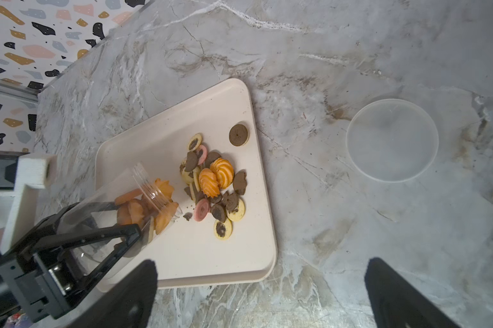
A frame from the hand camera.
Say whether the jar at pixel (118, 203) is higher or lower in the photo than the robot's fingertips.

Higher.

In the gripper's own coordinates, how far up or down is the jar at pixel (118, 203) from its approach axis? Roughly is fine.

8 centimeters down.

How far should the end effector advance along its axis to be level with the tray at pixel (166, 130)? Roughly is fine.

About 30 centimeters.

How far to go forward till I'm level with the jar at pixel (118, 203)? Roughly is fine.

About 13 centimeters.

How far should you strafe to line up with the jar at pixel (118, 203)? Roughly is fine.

17 centimeters to the left.

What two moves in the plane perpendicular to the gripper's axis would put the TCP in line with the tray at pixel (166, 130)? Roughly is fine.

18 centimeters to the left; 6 centimeters down.

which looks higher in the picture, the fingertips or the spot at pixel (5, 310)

The fingertips.

